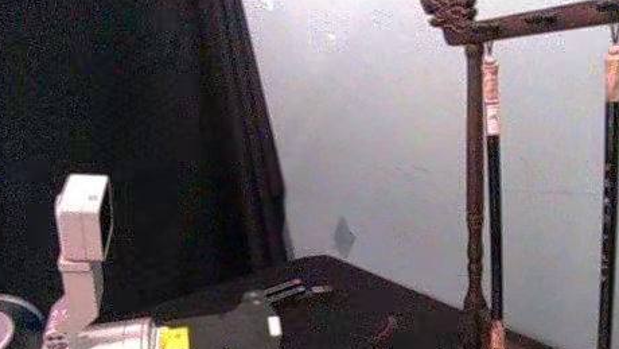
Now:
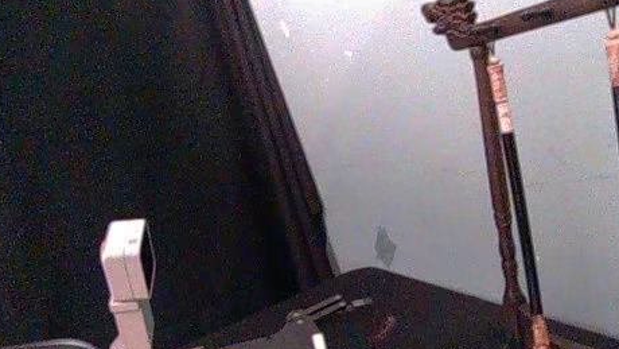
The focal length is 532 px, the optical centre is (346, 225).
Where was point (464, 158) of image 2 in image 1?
[437, 157]
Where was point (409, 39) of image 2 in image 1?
[402, 28]
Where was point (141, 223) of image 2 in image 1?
[104, 179]
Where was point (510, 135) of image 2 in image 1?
[495, 138]
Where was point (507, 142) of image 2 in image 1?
[491, 144]
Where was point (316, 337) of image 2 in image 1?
[272, 320]
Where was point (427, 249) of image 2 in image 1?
[387, 244]
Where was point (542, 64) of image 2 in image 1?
[528, 73]
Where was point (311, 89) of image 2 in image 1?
[289, 68]
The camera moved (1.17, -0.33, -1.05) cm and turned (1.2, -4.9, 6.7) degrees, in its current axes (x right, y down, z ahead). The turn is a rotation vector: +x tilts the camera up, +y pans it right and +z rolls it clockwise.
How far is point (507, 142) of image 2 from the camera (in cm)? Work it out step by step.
In image 1: (491, 144)
Lens distortion: small
Without the rotation = (491, 144) rotated by (-1.2, 4.9, -6.7) degrees = (530, 134)
Shift in x = 530 - 507 = 23 px
Pixels from centre = 530 - 346 = 184 px
Depth = (focal length × move right - pixels from centre × move ahead) / shift = (532 × 1.17 - 184 × (-1.05)) / 23 = (622.44 - (-193.2)) / 23 = 815.64 / 23 = 35.5 cm
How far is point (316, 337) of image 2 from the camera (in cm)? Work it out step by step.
In image 1: (272, 320)
Lens distortion: small
Without the rotation = (272, 320) rotated by (-1.2, 4.9, -6.7) degrees = (330, 336)
Shift in x = 330 - 316 = 14 px
Pixels from centre = 330 - 346 = -16 px
Depth = (focal length × move right - pixels from centre × move ahead) / shift = (532 × 1.17 - (-16) × (-1.05)) / 14 = (622.44 - 16.8) / 14 = 605.64 / 14 = 43.3 cm
